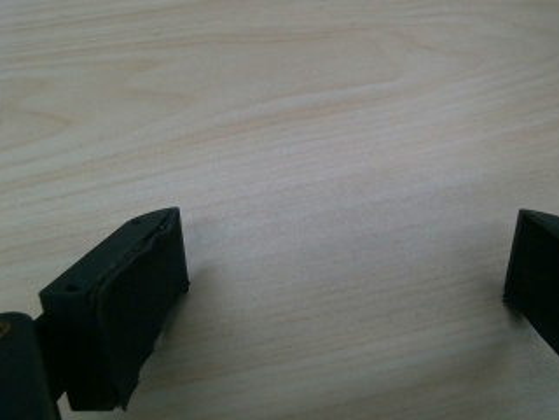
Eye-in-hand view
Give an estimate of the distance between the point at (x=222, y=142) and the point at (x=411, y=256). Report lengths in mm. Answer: 70 mm
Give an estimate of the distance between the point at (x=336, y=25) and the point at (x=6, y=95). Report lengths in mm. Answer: 125 mm
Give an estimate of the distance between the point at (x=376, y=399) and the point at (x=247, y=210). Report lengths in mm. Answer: 63 mm
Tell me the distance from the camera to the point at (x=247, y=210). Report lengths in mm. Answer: 117 mm
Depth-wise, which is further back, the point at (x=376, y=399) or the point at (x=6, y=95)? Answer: the point at (x=6, y=95)
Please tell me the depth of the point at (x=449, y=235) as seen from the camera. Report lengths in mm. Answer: 110 mm
